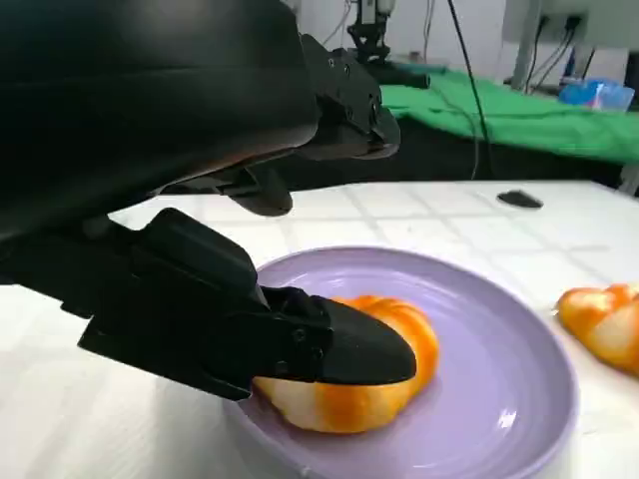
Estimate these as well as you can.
**Which is farther away in this picture, pixel (x=445, y=75) or the plate at (x=499, y=329)?**
pixel (x=445, y=75)

**how far between pixel (x=564, y=302) and the plate at (x=499, y=329)
Give it in metres. Number only.**
0.063

**When you look at this picture and think about how far things are from the camera, which would you say is nearer, pixel (x=439, y=45) or pixel (x=564, y=302)?**
pixel (x=564, y=302)

**What depth does the camera see pixel (x=477, y=171) at in metres? Number only.**
0.584

**Determine whether pixel (x=386, y=58) is positioned at a distance of less than 2 meters from the camera.**
yes

**I want to know how far pixel (x=116, y=425) is from the camera. Give it in metres. Number only.**
0.190

**what depth is pixel (x=53, y=320) at
Give it in metres. Number only.**
0.254

